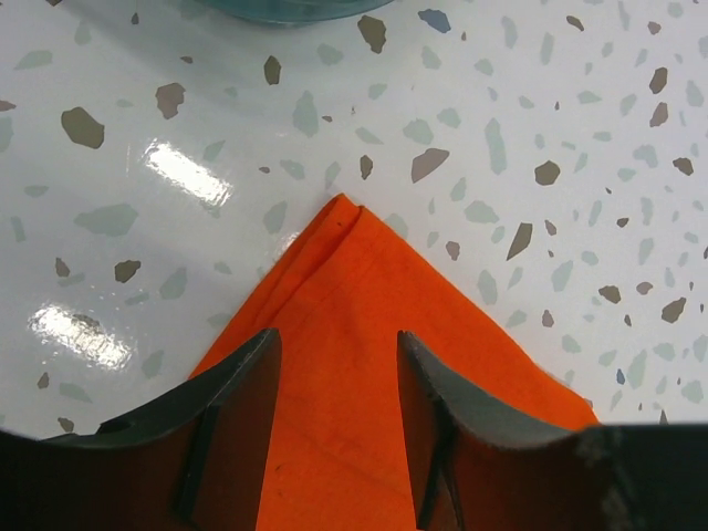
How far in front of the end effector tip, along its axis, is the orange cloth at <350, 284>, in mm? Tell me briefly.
About 59 mm along the axis.
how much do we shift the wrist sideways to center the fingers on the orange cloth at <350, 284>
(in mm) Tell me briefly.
Just about 3 mm to the right.
